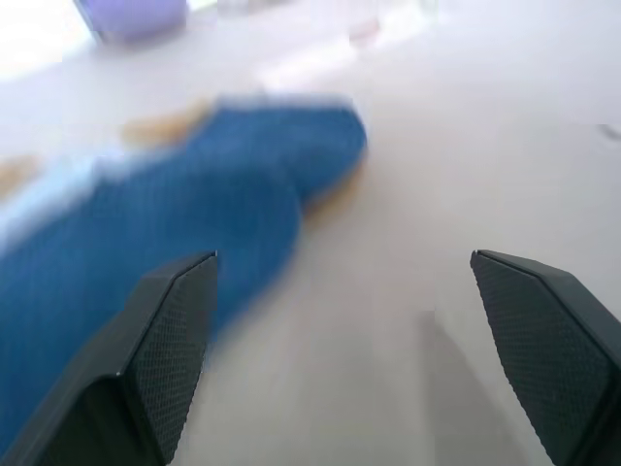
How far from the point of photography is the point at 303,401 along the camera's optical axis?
10.5cm

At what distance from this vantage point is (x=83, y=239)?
5.94 inches

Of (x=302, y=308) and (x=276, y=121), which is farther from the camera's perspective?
(x=276, y=121)

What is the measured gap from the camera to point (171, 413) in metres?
0.069

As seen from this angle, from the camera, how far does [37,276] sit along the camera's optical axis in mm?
138

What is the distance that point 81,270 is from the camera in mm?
139

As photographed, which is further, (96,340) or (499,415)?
(499,415)

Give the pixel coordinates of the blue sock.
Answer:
(195, 204)

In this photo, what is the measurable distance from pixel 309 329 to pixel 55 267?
0.098 meters

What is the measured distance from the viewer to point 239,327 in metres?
0.125

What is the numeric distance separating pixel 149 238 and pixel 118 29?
0.426 metres

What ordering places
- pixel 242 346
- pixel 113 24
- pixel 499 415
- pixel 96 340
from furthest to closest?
pixel 113 24, pixel 242 346, pixel 499 415, pixel 96 340

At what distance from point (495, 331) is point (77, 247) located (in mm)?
148

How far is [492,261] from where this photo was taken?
3.65 inches

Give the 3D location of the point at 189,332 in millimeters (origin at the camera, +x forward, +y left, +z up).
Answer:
(78, 25, -20)

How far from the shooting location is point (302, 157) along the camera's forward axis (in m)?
0.162

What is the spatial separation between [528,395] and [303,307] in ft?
0.228

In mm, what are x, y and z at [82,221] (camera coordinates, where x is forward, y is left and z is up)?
(158, 95, 6)
